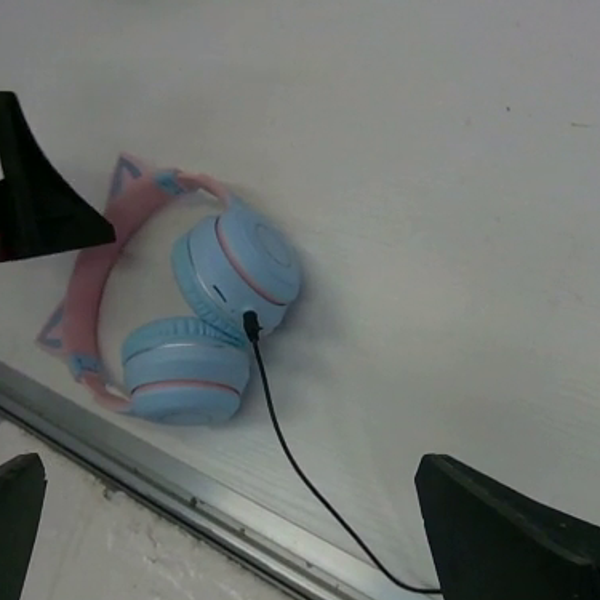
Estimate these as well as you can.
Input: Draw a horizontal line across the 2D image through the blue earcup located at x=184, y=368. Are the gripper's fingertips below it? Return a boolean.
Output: True.
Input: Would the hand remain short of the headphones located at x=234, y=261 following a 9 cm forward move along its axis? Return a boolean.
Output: True
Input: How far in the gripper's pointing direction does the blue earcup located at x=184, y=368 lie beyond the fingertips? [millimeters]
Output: Roughly 163 mm.
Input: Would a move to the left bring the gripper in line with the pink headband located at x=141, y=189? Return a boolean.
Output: True
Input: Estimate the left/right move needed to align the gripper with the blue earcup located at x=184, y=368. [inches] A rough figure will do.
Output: Left by 1 in.
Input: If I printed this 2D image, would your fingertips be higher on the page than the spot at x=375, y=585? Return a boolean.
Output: True.
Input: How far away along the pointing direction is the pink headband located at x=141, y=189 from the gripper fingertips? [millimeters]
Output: Roughly 339 mm.
